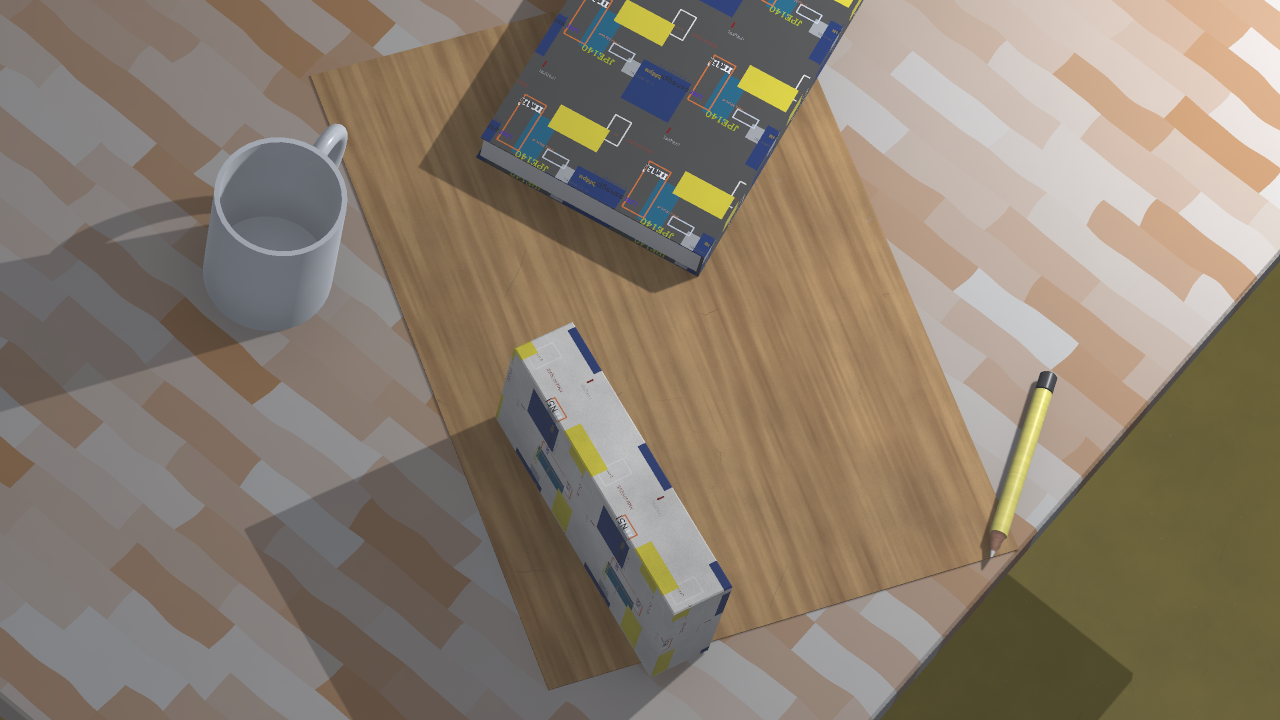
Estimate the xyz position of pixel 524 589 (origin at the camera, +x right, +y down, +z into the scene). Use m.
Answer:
(-0.064, 0.126, 2.950)

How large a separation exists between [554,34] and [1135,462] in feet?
3.293

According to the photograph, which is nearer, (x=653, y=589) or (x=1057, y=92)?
(x=653, y=589)

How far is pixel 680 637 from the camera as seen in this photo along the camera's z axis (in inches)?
114.17

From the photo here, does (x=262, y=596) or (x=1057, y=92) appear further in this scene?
(x=1057, y=92)

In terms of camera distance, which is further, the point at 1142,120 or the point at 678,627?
the point at 1142,120

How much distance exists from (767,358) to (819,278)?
0.200 feet

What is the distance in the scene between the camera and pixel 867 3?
314.2 centimetres

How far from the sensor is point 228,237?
9.581ft

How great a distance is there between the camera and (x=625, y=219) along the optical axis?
303.9cm

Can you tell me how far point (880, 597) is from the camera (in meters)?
2.979

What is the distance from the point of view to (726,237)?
306.2 centimetres

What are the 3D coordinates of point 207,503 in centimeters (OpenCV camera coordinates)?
(-23.8, 7.9, 294.7)

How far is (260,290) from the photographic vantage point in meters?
2.952

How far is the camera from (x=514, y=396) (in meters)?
2.946

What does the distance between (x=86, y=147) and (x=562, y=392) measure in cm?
32.9

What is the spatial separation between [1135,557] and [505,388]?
1064 millimetres
